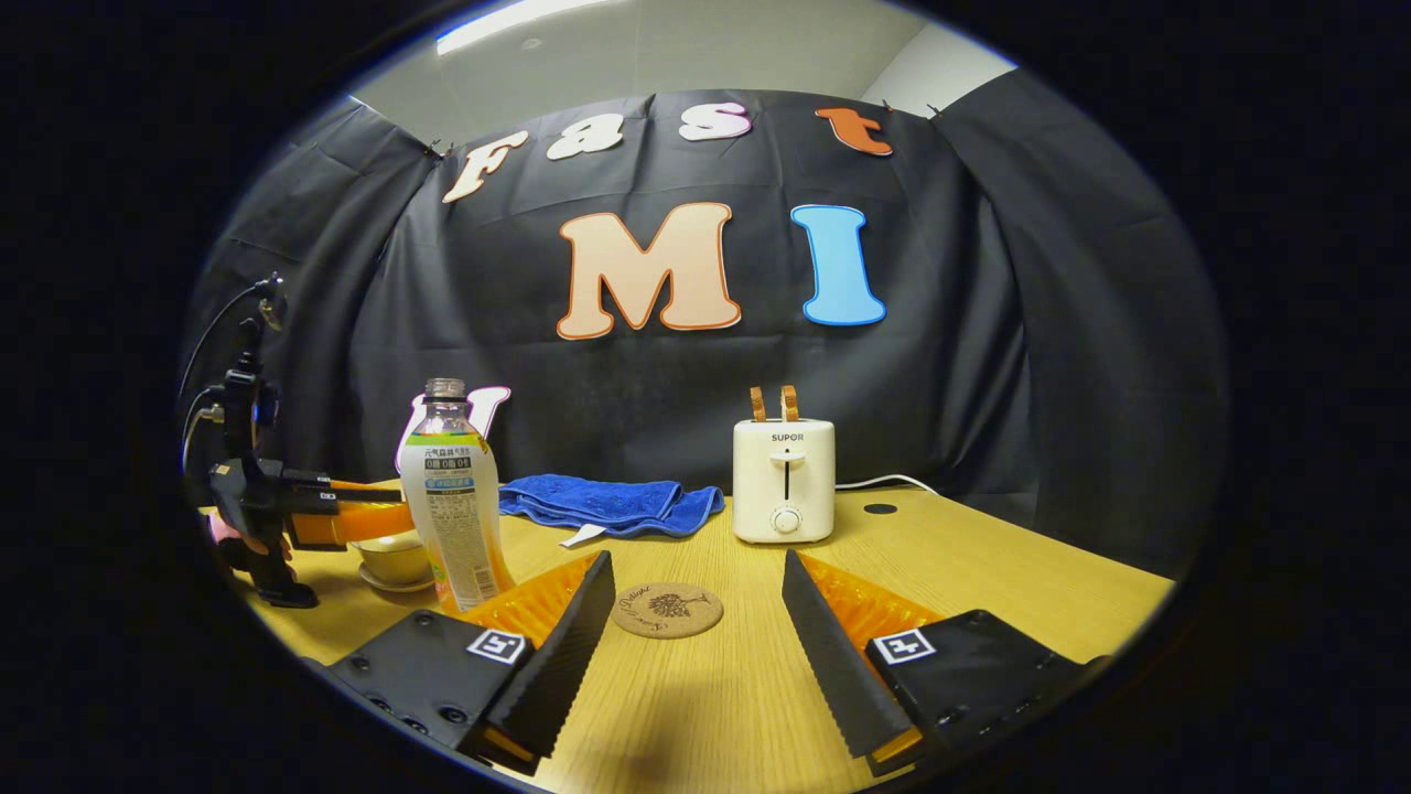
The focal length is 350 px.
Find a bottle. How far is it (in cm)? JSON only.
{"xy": [448, 461], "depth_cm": 17.0}
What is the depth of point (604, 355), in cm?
73.7
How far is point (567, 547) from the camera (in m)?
0.413
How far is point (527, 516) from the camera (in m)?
0.521
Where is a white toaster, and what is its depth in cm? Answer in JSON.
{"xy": [781, 500], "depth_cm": 40.3}
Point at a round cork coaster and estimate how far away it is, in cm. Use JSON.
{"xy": [664, 610], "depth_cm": 26.8}
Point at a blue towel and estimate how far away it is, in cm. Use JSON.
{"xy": [560, 500], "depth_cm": 55.4}
